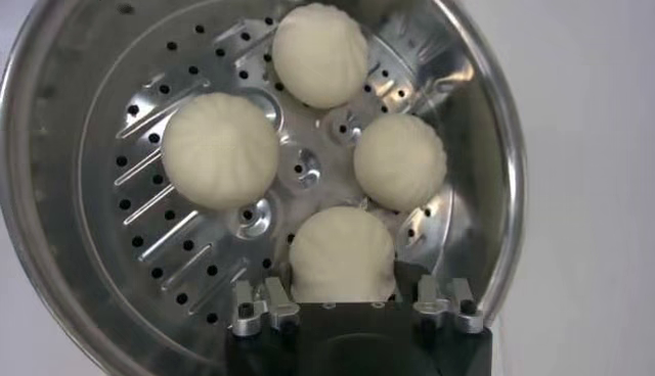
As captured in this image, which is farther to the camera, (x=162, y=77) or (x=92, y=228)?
(x=162, y=77)

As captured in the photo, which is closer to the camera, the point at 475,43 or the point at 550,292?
the point at 475,43

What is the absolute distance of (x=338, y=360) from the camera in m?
0.13

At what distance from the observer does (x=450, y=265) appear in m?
0.26

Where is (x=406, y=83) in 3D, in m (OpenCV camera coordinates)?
(0.066, -0.095, 0.288)

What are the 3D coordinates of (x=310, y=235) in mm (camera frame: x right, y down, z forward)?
(-14, 29, 238)

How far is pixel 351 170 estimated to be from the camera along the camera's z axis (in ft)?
0.87

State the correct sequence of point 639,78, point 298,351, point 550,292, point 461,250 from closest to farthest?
point 298,351
point 461,250
point 550,292
point 639,78

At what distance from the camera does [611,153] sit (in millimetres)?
362

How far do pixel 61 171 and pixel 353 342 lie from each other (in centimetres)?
17.9

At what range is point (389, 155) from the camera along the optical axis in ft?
0.77

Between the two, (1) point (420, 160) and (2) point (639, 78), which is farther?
(2) point (639, 78)

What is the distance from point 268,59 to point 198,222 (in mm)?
137

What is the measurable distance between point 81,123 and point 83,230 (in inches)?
2.54

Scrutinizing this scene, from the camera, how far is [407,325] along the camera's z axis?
15.0 cm

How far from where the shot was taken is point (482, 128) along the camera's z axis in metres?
0.26

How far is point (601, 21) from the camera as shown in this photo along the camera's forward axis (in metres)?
0.37

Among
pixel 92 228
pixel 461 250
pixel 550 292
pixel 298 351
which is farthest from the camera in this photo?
pixel 550 292

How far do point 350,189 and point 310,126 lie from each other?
0.190 feet

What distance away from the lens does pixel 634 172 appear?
36.5 centimetres

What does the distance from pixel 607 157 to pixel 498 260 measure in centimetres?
24.4

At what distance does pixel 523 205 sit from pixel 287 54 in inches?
7.86

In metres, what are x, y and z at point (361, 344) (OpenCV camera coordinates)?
(0.013, 0.061, 0.135)
